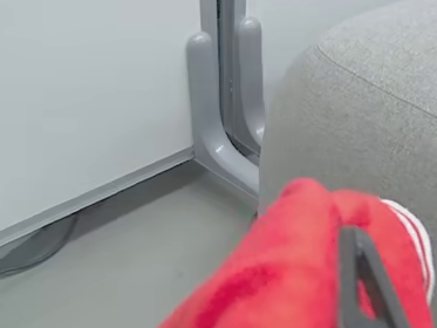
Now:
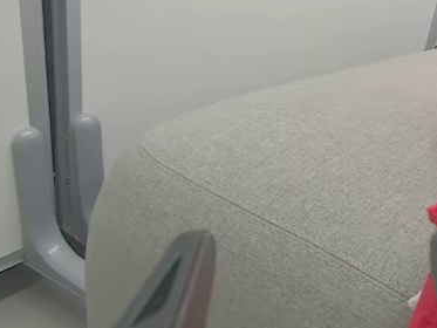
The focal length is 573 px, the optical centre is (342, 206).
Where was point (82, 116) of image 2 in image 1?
[245, 20]
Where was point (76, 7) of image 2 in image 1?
out of view
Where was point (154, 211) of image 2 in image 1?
[334, 112]
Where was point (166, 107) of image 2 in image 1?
[320, 12]
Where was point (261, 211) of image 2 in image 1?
out of view
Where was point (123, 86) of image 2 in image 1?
out of view
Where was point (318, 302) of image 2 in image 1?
out of view
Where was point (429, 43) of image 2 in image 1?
out of view
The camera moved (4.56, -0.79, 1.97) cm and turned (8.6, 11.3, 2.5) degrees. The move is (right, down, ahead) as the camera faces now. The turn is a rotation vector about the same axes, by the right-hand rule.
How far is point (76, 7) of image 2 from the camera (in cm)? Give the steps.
Same point in image 1: out of view, so can't triangulate
Depth ~ 66.3 cm
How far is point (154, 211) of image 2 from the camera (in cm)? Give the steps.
Same point in image 1: (334, 112)
Lens distortion: small
Corrected for the turn = (334, 112) rotated by (-8.6, -11.3, -2.5) degrees = (218, 201)
Parallax in x = 218 - 154 = 64 px
Pixels from centre = 218 - 342 = -124 px
Depth = (focal length * move right - pixels from centre * move ahead) / parallax = (573 * 4.56 - (-124) * 1.97) / 64 = (2612.88 - (-244.28)) / 64 = 2857.16 / 64 = 44.6 cm
